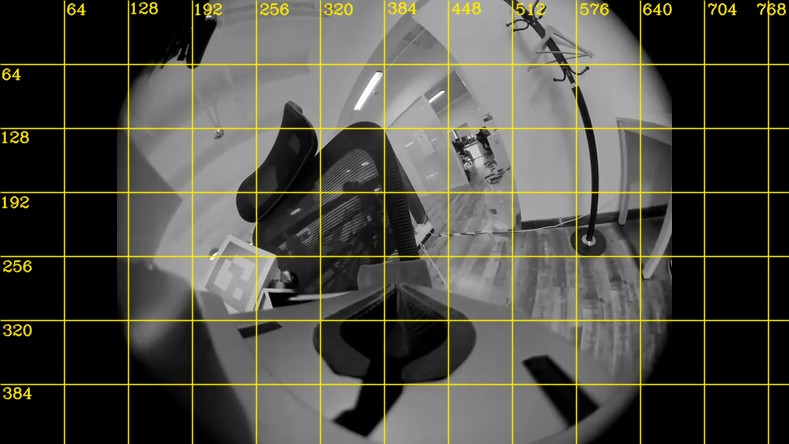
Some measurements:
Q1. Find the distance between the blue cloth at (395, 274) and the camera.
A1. 15.3cm

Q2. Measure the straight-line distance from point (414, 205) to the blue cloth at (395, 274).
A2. 173.8cm

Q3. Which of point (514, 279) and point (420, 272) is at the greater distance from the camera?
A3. point (514, 279)

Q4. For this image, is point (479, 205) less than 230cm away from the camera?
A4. yes

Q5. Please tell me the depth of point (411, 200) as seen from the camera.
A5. 182.9cm

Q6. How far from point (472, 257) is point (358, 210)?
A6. 116.2cm

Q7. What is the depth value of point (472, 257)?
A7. 106.1cm

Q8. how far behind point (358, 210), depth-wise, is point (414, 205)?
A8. 162.6cm

